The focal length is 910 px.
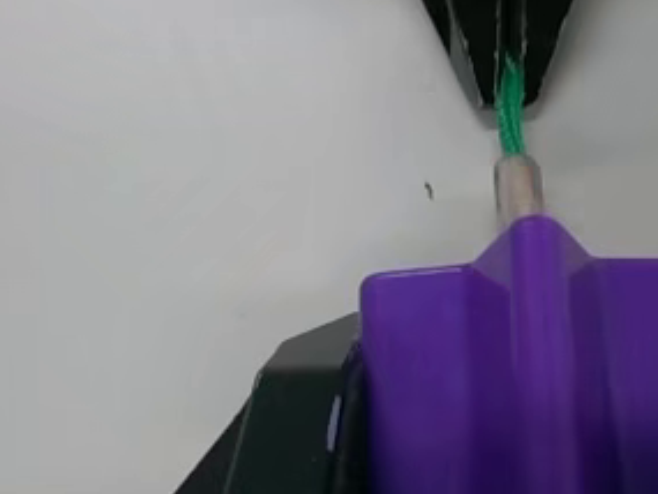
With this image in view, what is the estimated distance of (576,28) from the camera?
0.122 metres

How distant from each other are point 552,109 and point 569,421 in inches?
2.22

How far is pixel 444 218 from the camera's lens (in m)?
0.113

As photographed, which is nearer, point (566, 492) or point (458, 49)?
point (566, 492)

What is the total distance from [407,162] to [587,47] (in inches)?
1.19

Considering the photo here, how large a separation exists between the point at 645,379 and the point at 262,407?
0.108 ft

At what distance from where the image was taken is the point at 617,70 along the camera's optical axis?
0.119 m

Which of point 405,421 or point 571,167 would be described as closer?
point 405,421

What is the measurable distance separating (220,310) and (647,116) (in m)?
0.061

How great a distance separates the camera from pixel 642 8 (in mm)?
123

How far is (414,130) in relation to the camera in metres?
0.119

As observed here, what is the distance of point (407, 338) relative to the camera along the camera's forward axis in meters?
0.080

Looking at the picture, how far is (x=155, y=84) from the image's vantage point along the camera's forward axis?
12.8 centimetres

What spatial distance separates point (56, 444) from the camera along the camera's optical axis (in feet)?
0.347

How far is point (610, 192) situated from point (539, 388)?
1.79 inches

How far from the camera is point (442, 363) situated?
0.079 m

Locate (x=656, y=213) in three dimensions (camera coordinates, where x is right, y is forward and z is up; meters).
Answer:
(0.041, 0.110, 0.004)

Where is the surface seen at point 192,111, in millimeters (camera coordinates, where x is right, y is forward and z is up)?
(-18, 125, 18)

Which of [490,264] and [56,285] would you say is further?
[56,285]

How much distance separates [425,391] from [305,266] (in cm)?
3.8

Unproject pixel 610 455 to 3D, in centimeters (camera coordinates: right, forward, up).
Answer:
(2.4, 7.3, -1.8)
